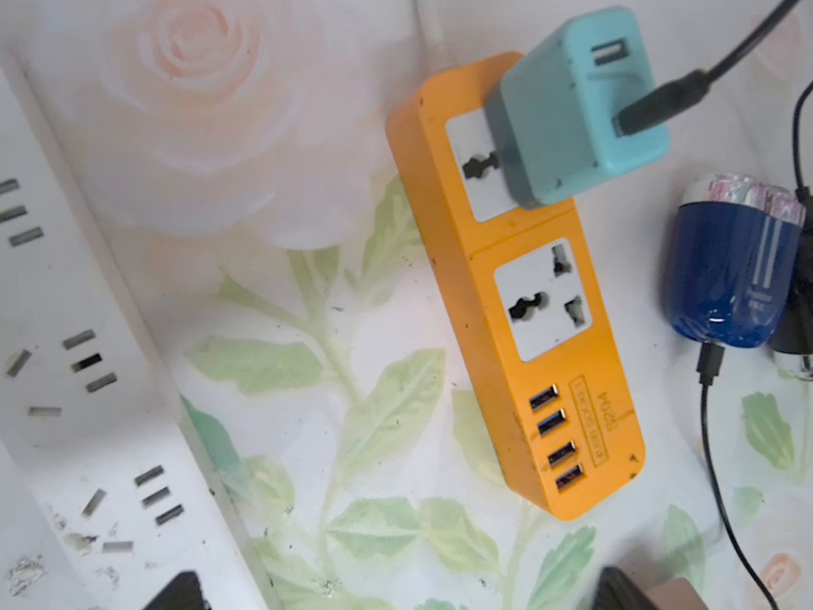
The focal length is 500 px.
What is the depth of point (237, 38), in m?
0.17
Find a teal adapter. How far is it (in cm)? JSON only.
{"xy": [554, 104], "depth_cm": 14.1}
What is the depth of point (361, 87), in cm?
18.8
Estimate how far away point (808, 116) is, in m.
0.27
